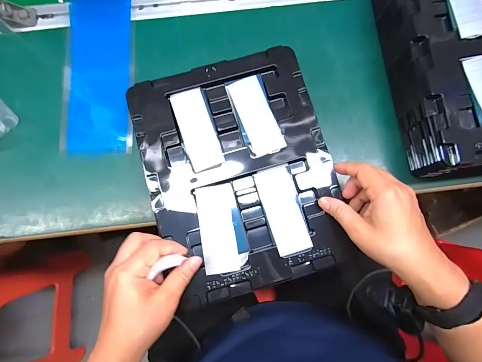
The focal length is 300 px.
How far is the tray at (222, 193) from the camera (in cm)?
36.6
